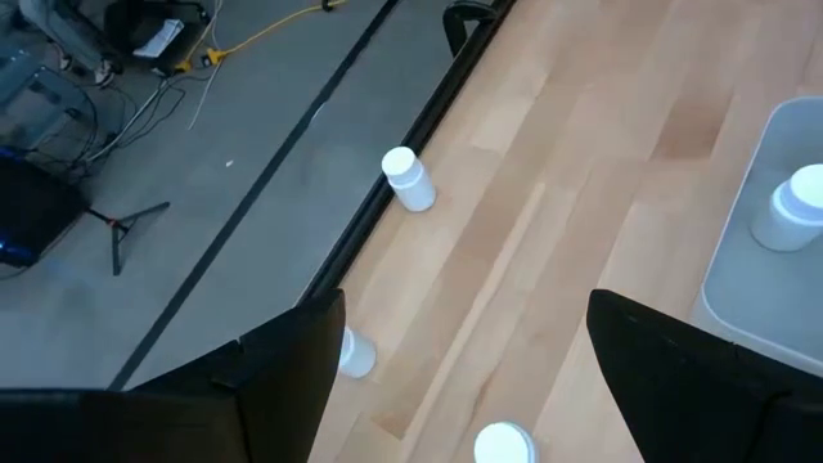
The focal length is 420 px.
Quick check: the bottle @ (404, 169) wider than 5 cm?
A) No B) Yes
A

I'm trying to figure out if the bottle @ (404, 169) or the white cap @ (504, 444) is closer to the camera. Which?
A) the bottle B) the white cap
B

